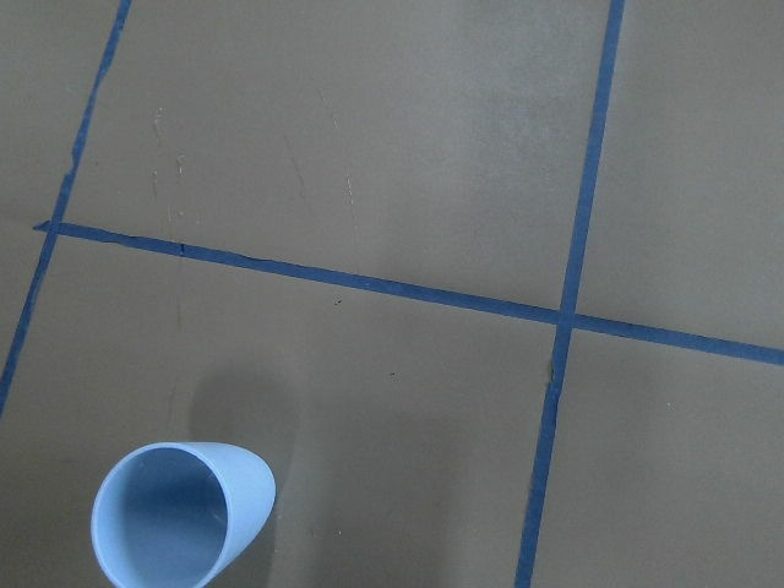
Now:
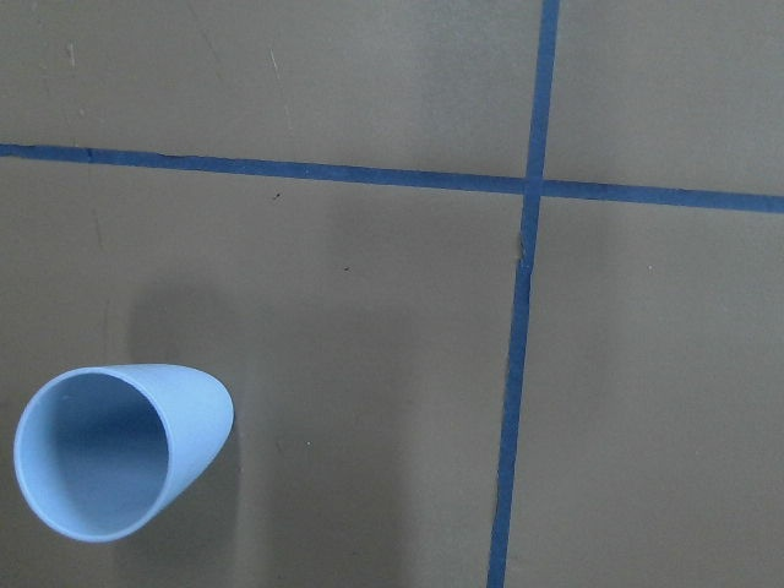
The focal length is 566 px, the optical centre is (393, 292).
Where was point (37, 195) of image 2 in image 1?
[132, 279]
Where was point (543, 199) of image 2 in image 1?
[574, 330]
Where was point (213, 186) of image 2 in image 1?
[284, 288]
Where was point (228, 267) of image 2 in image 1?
[288, 360]
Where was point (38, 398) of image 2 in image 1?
[121, 464]
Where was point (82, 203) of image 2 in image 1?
[169, 290]
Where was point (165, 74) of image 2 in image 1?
[257, 189]
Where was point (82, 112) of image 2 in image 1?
[182, 213]
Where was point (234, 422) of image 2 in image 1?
[275, 503]
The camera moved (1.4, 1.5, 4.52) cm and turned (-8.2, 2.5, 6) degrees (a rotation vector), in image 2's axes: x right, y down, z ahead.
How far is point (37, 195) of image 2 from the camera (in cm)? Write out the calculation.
Same point in image 1: (132, 279)
Lens distortion: small
Without the rotation = (132, 279) rotated by (8.2, -2.5, -6) degrees = (94, 226)
Parallax in x = 94 - 37 = 57 px
Pixels from centre = 94 - 393 = -299 px
Depth = (focal length × move right - pixels from centre × move ahead) / parallax = (566 × 1.4 - (-299) × 4.52) / 57 = (792.4 - (-1351.48)) / 57 = 2143.88 / 57 = 37.6 cm
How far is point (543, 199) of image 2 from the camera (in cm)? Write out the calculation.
Same point in image 1: (574, 330)
Lens distortion: small
Without the rotation = (574, 330) rotated by (8.2, -2.5, -6) degrees = (546, 231)
Parallax in y = 231 - 199 = 32 px
Pixels from centre = 231 - 292 = -61 px
Depth = (focal length × move down - pixels from centre × move ahead) / parallax = (566 × 1.5 - (-61) × 4.52) / 32 = (849 - (-275.72)) / 32 = 1124.72 / 32 = 35.1 cm
